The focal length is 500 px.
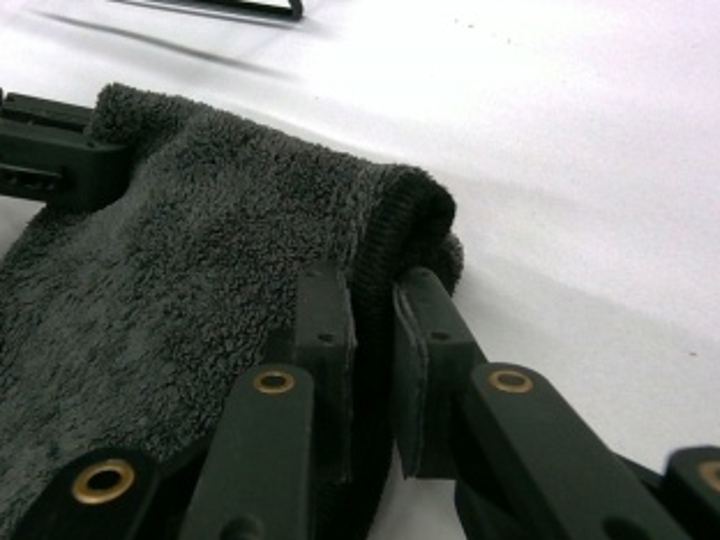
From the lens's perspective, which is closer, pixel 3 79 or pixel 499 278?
pixel 499 278

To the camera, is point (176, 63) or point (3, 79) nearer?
point (176, 63)

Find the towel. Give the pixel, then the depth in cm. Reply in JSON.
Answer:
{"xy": [144, 328], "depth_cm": 10.8}

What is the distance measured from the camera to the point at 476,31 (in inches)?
6.28

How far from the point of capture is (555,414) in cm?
6.4

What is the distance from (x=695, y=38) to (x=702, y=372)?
87 millimetres

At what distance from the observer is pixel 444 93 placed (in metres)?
0.152

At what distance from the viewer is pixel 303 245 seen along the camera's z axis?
0.106m

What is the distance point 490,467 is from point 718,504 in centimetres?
2.3

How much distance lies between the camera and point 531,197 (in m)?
0.128

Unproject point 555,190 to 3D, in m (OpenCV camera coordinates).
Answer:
(0.047, -0.020, 0.127)

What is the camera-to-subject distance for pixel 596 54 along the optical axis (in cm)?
14.1

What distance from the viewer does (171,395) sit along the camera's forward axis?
3.71 inches

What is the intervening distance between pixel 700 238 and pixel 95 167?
15.8 cm

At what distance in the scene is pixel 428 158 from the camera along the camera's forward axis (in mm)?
143

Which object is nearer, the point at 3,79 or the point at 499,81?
the point at 499,81

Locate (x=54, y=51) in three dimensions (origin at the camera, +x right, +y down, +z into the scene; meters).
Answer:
(-0.164, -0.117, 0.255)

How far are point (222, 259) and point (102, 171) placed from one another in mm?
67
